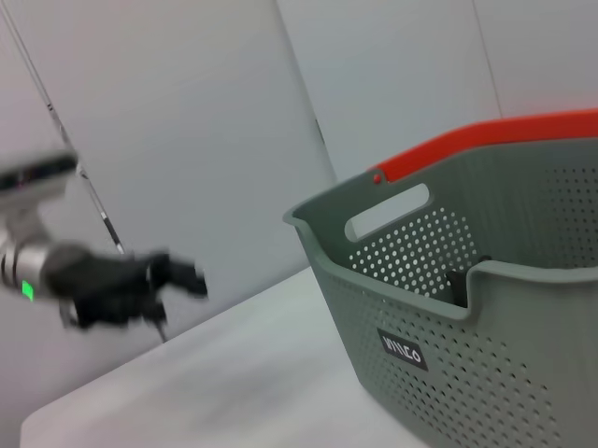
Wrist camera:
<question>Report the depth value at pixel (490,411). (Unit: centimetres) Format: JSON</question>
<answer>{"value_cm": 36.1}</answer>
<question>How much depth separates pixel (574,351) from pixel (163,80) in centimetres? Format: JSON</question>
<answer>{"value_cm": 58.5}</answer>
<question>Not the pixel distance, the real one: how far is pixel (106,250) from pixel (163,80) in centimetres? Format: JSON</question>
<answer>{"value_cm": 27.3}</answer>
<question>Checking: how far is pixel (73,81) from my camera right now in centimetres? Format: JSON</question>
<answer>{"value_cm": 81.5}</answer>
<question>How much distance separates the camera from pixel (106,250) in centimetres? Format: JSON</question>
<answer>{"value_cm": 86.7}</answer>
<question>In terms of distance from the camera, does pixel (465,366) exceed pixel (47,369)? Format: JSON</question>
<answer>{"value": false}</answer>
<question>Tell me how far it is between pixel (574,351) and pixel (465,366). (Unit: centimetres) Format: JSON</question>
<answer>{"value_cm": 9.3}</answer>
